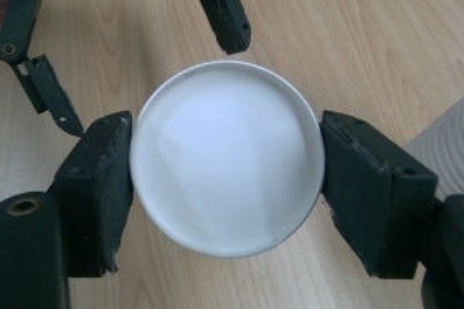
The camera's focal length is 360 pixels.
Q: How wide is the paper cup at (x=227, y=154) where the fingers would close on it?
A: 4.8cm
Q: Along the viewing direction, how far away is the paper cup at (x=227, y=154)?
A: 9.0cm
